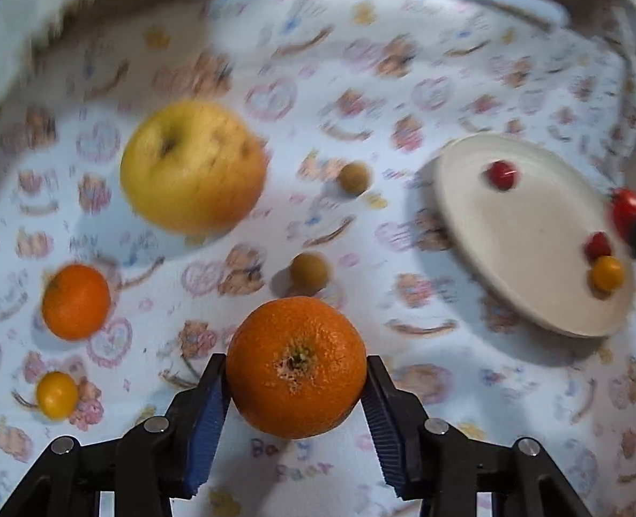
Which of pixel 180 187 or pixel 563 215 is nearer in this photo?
pixel 180 187

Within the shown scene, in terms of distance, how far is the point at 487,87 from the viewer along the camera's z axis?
0.237 metres

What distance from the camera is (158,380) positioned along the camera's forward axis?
6.29 inches

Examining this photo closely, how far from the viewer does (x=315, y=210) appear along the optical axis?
0.758 ft

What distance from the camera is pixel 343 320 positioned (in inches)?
4.28

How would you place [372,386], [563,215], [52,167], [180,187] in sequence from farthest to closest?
[563,215] > [52,167] > [180,187] > [372,386]

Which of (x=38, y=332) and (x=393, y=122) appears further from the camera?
(x=393, y=122)

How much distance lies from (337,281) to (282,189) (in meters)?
0.087

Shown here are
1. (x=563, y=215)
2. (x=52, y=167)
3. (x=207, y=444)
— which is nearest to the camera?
(x=207, y=444)

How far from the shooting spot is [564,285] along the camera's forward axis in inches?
7.57

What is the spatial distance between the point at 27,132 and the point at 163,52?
0.384 feet

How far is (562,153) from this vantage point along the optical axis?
0.971 ft

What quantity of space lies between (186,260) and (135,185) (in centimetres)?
6.4

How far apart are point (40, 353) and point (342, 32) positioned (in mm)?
302

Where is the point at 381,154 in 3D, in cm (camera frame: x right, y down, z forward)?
(5.4, -8.7, 26.1)

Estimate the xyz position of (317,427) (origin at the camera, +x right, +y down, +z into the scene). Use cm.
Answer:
(0.1, 5.3, 9.3)

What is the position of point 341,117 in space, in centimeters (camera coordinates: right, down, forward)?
(2.0, -11.0, 23.9)

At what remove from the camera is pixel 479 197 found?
0.230 metres

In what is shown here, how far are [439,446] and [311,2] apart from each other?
226mm

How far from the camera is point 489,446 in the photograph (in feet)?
0.219

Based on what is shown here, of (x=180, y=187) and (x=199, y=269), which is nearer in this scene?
(x=180, y=187)

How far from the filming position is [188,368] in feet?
0.540

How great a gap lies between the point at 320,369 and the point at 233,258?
130 millimetres
